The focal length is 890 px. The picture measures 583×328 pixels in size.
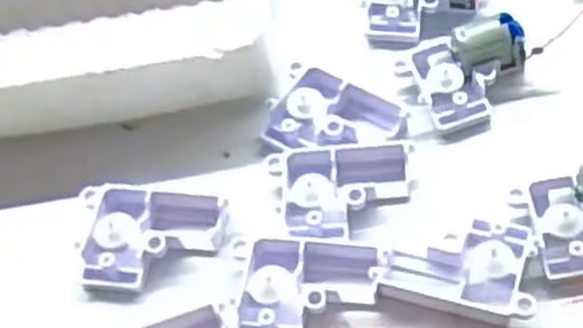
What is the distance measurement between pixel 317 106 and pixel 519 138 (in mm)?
78

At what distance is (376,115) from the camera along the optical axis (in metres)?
0.34

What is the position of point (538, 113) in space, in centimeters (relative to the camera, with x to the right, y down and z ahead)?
(9.6, -2.0, 33.8)

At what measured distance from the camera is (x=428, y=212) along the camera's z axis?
1.049 ft

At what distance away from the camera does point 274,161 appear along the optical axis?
326 mm

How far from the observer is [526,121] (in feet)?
1.10

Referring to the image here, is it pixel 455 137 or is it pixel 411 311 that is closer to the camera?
pixel 411 311

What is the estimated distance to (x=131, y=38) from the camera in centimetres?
34.3

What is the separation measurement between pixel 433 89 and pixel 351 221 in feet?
0.20

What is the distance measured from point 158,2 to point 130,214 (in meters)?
0.09

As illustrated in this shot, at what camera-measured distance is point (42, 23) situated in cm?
36.6

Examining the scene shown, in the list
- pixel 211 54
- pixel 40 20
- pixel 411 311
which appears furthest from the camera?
pixel 40 20

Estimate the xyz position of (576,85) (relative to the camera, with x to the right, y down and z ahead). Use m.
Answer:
(0.113, -0.031, 0.342)

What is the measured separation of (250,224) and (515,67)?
0.12 m

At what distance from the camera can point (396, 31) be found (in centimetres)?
36.0

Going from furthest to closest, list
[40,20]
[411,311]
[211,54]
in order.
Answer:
[40,20]
[211,54]
[411,311]

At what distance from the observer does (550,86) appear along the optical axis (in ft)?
1.13

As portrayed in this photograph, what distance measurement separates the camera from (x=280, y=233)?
31.7 centimetres

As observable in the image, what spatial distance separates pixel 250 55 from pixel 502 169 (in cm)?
10.3

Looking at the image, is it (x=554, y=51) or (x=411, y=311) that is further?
(x=554, y=51)

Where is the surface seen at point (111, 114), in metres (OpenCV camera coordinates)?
(-0.068, -0.019, 0.347)

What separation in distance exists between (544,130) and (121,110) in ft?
0.53

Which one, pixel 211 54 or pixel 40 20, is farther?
pixel 40 20
